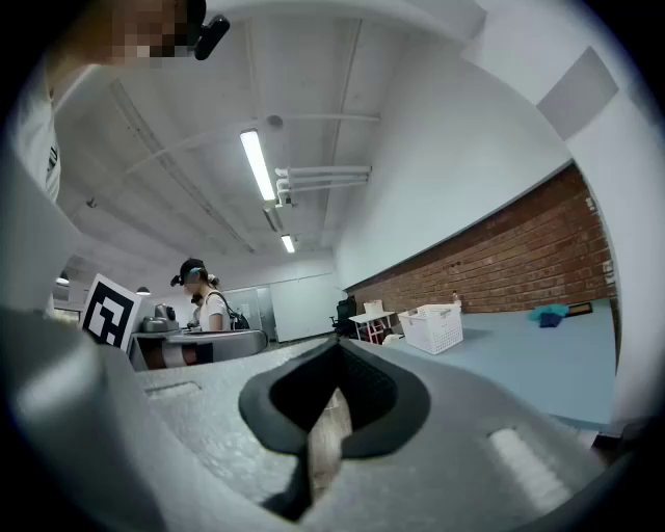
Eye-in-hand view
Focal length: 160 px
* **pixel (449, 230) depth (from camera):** 1.06m.
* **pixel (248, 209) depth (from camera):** 3.02m.
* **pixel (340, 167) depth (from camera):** 1.95m.
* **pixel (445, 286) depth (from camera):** 1.32m.
